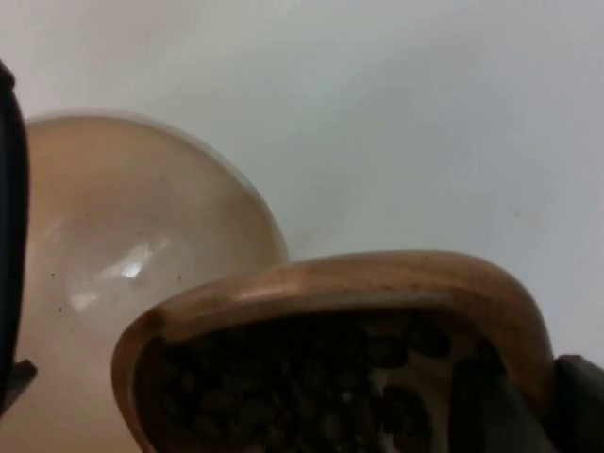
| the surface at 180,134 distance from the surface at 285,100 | 3 inches |
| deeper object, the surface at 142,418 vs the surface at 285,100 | The surface at 285,100 |
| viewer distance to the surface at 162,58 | 16 inches |
